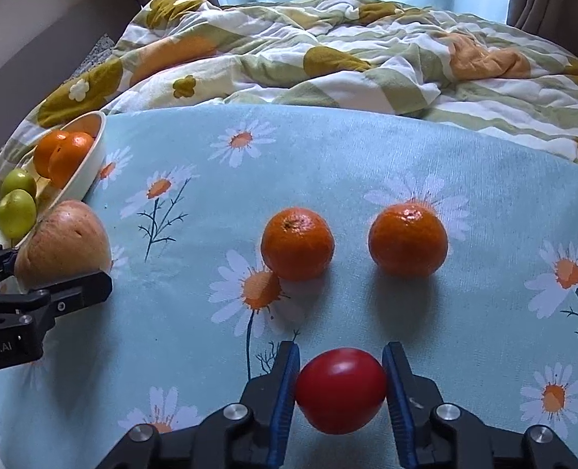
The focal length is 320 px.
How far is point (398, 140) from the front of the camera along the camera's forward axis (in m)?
0.210

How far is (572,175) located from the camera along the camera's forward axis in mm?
162

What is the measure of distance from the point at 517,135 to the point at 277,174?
0.426 metres

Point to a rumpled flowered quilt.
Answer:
[363,54]

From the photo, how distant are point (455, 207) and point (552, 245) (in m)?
0.066

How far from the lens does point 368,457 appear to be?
0.109 meters

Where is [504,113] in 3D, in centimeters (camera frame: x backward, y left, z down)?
(-47.1, -39.4, -24.9)

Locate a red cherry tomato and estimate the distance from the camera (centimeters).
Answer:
[340, 391], 9.4 centimeters

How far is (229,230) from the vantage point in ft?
0.645

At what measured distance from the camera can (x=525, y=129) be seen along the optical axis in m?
0.417

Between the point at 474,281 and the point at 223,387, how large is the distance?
0.140 m

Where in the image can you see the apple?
(62,243)

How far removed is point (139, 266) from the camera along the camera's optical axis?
0.201 m

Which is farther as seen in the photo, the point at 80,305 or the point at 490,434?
the point at 80,305

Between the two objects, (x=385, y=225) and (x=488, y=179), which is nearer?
(x=385, y=225)

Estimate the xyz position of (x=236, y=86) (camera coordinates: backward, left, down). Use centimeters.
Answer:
(-66.3, 12.7, -33.6)

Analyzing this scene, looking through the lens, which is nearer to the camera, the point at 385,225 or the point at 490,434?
the point at 490,434

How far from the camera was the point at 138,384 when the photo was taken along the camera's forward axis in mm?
154

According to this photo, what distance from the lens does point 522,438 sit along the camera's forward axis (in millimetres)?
51

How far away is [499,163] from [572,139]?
1.215 ft
